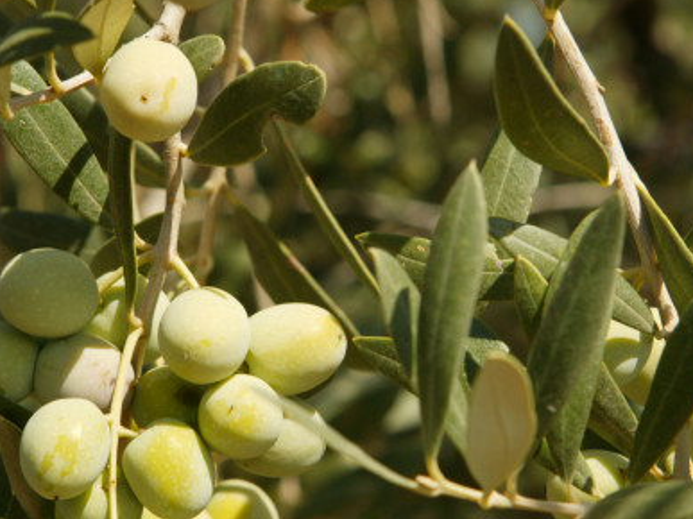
the spot at pixel (x=133, y=68) → the sunlit leaf at (x=448, y=303) length (centimeters): 7.0
dist the cluster of olives at (x=154, y=442) to the spot at pixel (x=242, y=115) (centimeters): 6.7
the spot at pixel (x=49, y=430) to the spot at pixel (x=455, y=306) straight line (centimeters): 7.5
the sunlit leaf at (x=448, y=303) z-depth (centimeters): 33.5
the cluster of olives at (x=154, y=442) depth (from camera) (centimeters): 35.4
